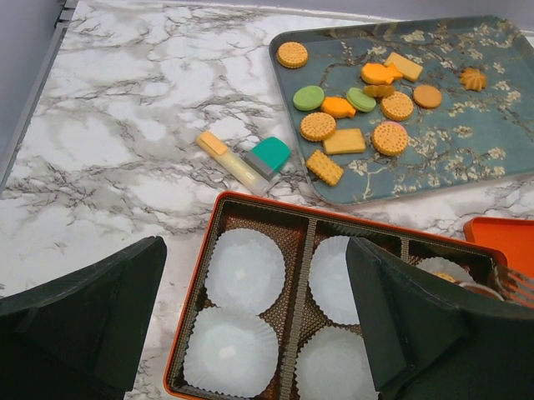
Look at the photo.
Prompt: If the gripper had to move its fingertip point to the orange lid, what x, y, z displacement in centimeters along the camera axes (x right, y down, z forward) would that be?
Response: (31.9, 2.4, 26.9)

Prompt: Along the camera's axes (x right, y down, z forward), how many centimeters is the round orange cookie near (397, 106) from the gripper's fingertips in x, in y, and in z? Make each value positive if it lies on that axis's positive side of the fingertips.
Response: (19.2, -16.1, 32.2)

